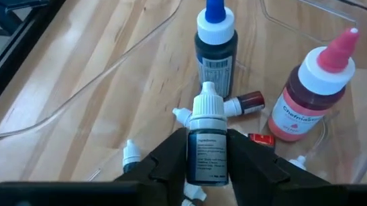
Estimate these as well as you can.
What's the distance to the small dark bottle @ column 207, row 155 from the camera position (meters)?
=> 0.091
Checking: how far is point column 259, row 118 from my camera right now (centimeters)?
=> 21.8
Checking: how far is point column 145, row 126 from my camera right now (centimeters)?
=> 23.1
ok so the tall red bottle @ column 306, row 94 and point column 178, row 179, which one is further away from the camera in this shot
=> tall red bottle @ column 306, row 94
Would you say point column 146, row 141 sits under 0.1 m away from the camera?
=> No.
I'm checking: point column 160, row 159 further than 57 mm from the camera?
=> Yes.
